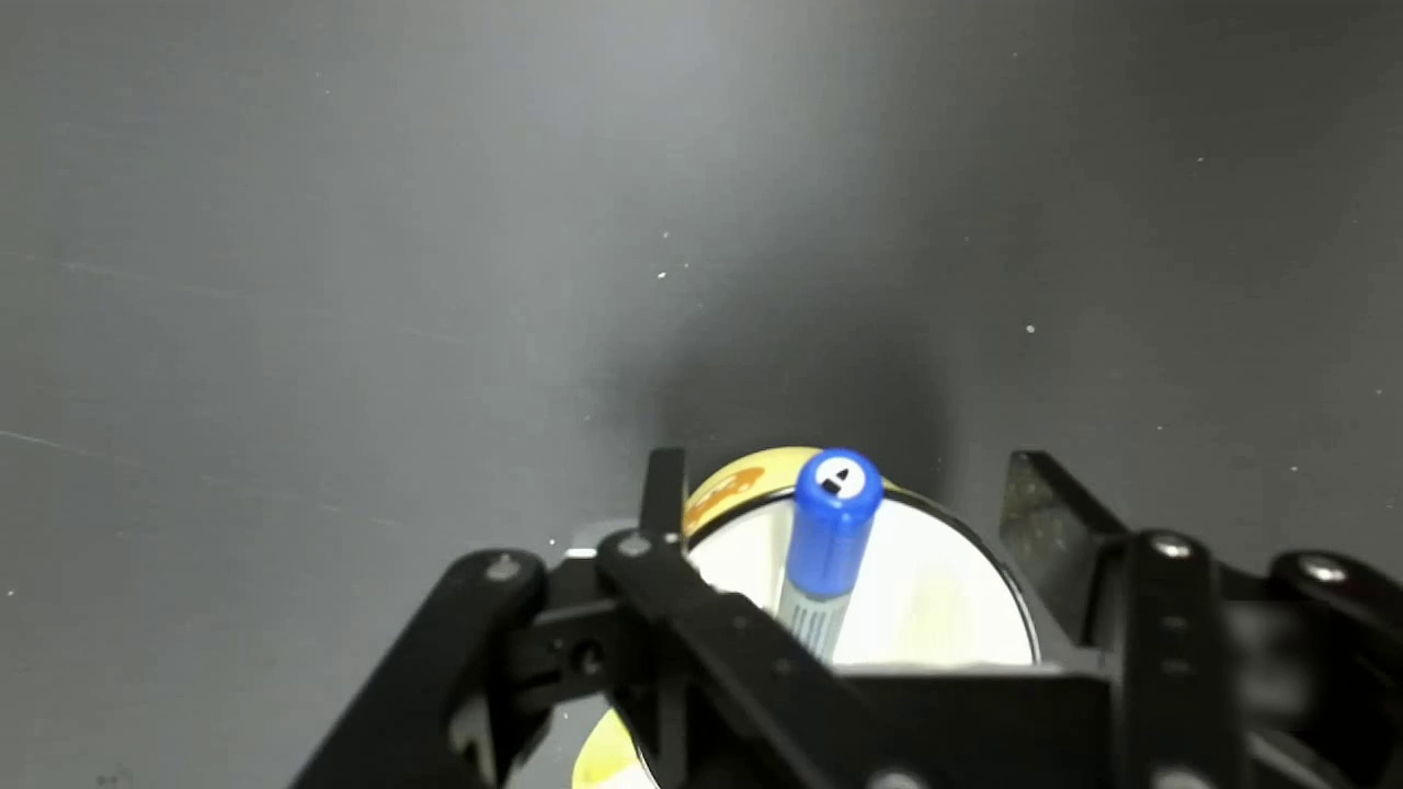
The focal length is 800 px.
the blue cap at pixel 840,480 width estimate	1.6 cm.
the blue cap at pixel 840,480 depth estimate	15.9 cm.
